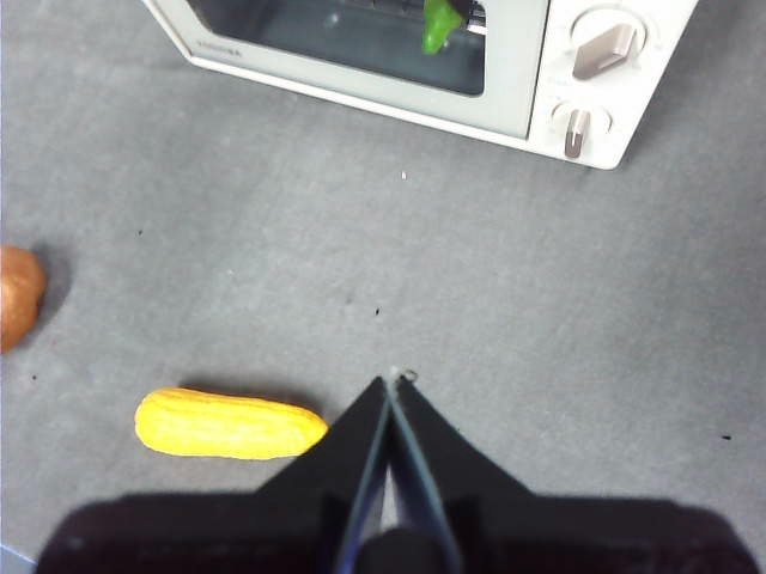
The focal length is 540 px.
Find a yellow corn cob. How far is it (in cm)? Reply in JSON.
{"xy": [180, 421], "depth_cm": 36.2}
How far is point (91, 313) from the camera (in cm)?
44.0
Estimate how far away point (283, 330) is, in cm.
41.4
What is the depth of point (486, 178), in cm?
42.8
